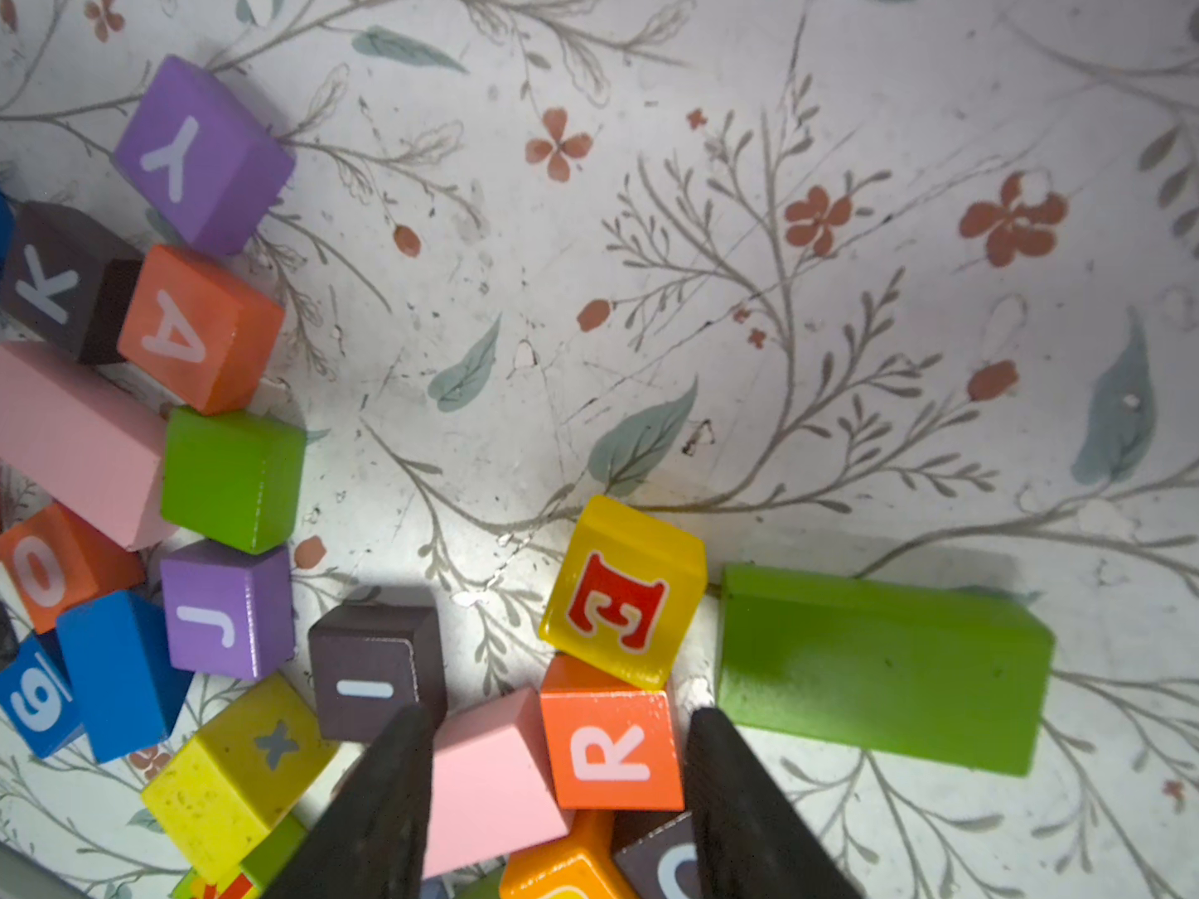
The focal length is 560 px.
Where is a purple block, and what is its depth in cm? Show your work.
Position in the image: (198, 154)
Edge pixels: (151, 203), (248, 110)
Size in pixels = √((248 - 151)² + (203 - 110)²) = 134 px
Actual size ≈ 3.2 cm
Distance = focal length × actual size / size in pixels = 560 × 3.2 / 134 = 13.4 cm
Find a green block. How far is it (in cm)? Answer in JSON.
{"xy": [872, 665], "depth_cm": 11.2}
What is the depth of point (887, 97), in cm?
11.1
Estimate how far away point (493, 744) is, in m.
0.135
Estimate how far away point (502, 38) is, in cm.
12.6
